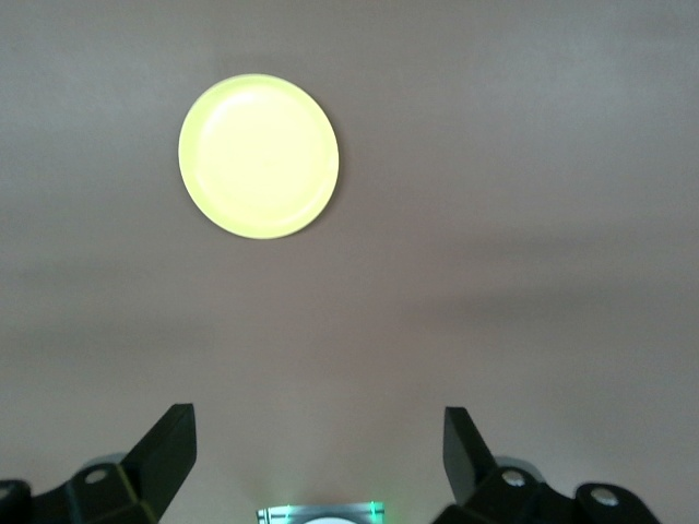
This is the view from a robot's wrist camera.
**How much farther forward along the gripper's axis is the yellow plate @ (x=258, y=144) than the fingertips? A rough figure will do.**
~14 inches

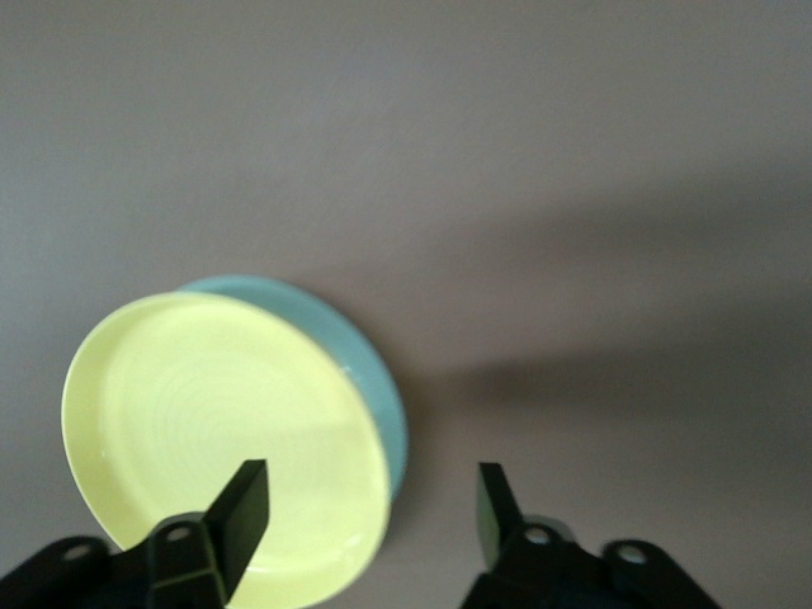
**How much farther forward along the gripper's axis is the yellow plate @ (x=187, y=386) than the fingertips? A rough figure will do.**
~5 inches

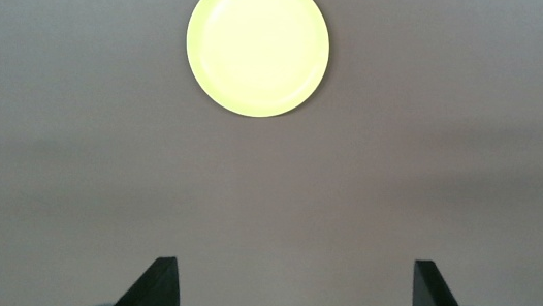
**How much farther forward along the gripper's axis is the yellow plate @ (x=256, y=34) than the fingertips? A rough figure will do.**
~15 inches

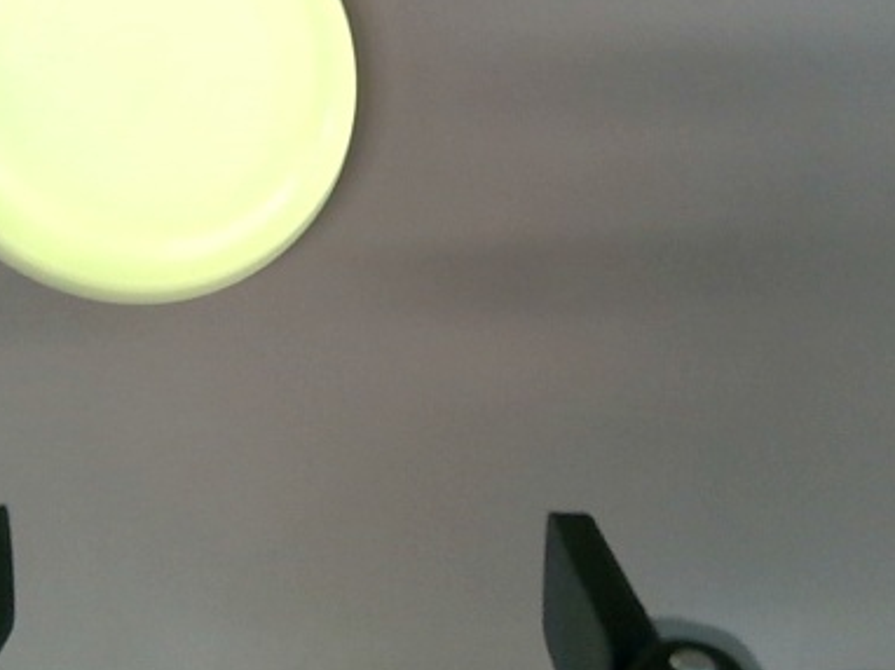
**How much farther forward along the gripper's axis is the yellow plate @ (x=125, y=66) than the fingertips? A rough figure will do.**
~9 inches

